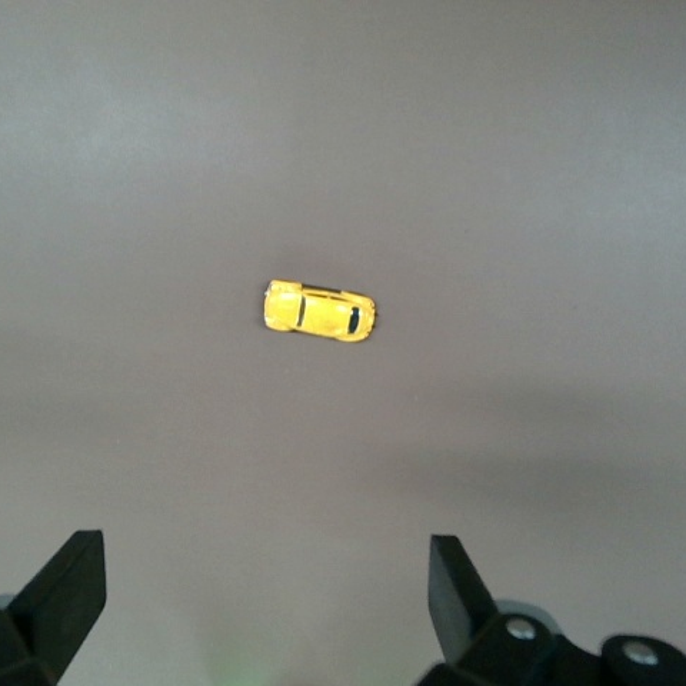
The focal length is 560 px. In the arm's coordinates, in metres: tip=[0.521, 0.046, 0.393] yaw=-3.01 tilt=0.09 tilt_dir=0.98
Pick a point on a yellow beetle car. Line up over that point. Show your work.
Yellow beetle car: pixel (327, 313)
Spot straight below the gripper: (315, 337)
Offset right in the picture ≈ 0.012 m
Offset up in the picture ≈ 0.024 m
Picture right, in the arm's axes = (cos(yaw), sin(yaw)) = (cos(-3.01), sin(-3.01)) = (-0.991, -0.131)
Picture up, in the arm's axes = (-sin(yaw), cos(yaw)) = (0.131, -0.991)
Move = offset right × picture right + offset up × picture up = 0.012 × (-0.991, -0.131) + 0.024 × (0.131, -0.991) = (-0.009, -0.025) m
New position = tip + move = (0.521, 0.046) + (-0.009, -0.025) = (0.512, 0.021) m
Length of the move = √((-0.009)² + (-0.025)²) = 0.027 m
Lined up to begin with (within 0.02 m)? 0.027 ≥ 0.02, so no
